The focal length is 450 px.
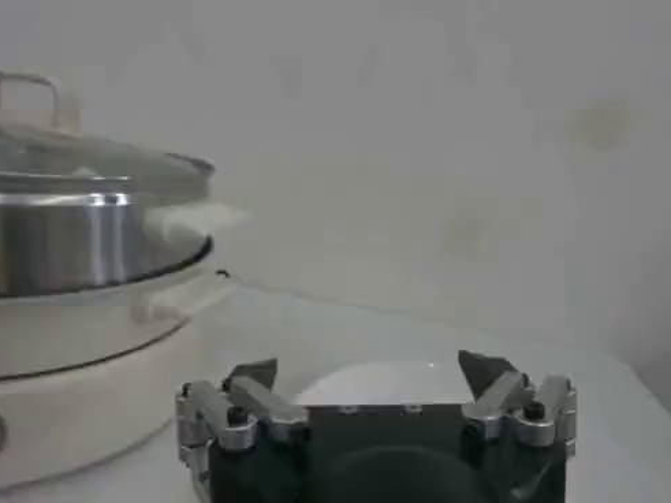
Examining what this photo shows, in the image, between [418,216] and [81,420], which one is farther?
[418,216]

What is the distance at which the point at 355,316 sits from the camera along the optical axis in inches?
26.78

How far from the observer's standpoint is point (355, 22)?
601mm

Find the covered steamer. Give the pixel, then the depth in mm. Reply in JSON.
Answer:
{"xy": [33, 245], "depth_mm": 267}

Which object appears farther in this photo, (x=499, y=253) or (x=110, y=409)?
(x=499, y=253)

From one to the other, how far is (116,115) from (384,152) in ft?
1.47

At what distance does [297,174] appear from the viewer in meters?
0.69

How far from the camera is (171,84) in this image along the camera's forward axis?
0.72 meters

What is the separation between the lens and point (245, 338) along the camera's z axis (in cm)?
57.2

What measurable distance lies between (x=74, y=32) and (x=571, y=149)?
0.78 m

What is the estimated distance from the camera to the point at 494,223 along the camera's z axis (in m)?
0.64

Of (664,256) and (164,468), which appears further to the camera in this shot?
(664,256)

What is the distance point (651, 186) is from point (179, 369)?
610 millimetres

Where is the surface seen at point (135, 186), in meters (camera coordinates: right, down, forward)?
(-0.133, -0.043, 0.306)

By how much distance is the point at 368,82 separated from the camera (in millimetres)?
620

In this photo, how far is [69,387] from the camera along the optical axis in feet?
0.98

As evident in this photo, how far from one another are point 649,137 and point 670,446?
14.44 inches

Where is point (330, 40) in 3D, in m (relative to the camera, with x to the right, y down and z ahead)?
(-0.007, -0.287, 0.620)
